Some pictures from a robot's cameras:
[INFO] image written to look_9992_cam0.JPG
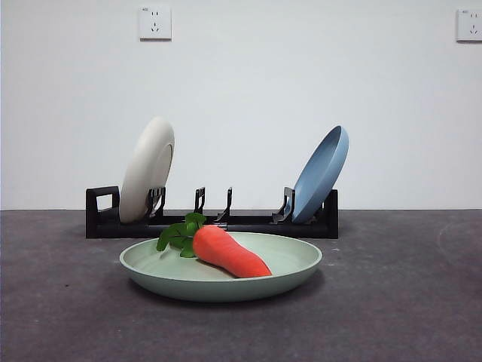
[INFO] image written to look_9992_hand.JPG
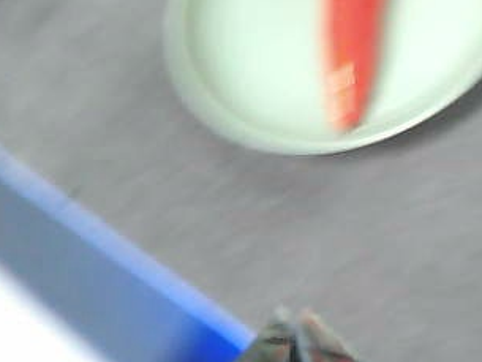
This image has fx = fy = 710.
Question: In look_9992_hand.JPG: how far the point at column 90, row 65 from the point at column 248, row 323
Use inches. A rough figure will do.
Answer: 8 inches

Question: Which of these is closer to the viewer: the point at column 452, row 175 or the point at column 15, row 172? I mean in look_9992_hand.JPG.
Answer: the point at column 452, row 175

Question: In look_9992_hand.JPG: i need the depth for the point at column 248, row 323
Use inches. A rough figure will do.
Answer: 14 inches

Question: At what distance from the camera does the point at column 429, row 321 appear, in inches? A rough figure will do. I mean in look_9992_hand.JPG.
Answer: 13 inches

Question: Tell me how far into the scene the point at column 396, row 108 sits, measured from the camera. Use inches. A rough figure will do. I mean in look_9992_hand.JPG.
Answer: 15 inches

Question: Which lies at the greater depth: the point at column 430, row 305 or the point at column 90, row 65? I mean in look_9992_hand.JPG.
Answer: the point at column 90, row 65

